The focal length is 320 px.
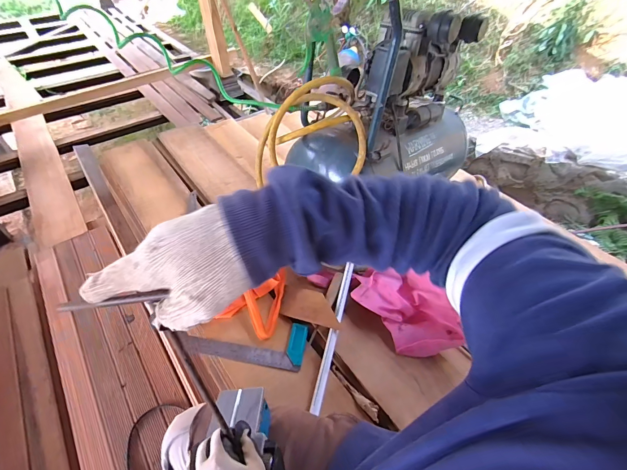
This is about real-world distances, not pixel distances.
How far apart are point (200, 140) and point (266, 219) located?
4.276ft

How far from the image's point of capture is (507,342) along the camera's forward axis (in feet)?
0.774

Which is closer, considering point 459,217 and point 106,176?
point 459,217

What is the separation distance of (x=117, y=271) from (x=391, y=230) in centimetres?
22.4

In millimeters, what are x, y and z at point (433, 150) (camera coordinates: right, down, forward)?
(350, -247, 938)

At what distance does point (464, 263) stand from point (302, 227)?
14.9 cm

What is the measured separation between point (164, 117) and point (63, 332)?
1.751 m

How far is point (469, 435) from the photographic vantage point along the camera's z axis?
22.4cm

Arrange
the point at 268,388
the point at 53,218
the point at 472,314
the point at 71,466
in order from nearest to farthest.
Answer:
the point at 472,314
the point at 268,388
the point at 71,466
the point at 53,218

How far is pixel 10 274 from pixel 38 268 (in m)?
0.180

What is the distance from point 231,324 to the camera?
803 millimetres

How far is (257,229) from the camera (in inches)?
9.25

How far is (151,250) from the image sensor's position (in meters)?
0.240

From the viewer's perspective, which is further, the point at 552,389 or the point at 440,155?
the point at 440,155

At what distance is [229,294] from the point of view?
24.4cm

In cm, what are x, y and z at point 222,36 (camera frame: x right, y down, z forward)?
(-64.3, -139.7, 227.2)

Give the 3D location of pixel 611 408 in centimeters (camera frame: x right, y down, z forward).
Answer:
(15.1, 8.8, 16.4)

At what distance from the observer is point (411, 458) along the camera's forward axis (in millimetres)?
269

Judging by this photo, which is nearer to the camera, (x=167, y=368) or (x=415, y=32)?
(x=415, y=32)

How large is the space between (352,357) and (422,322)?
18.1 cm

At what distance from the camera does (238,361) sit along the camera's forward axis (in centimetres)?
73.9

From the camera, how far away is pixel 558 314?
21.1cm

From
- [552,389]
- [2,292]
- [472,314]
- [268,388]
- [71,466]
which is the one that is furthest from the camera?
[2,292]
